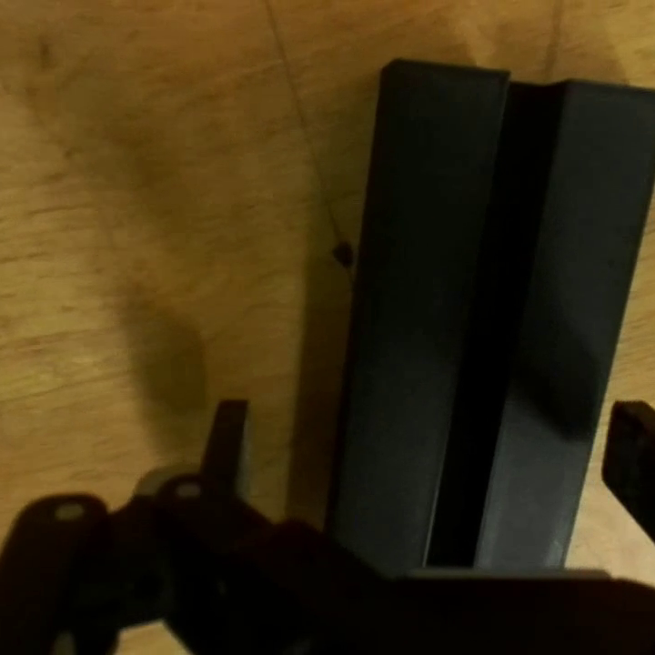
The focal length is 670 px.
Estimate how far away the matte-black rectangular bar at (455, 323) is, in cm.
15.4
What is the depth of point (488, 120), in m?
0.143
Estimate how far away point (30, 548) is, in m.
0.097
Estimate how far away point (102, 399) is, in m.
0.170
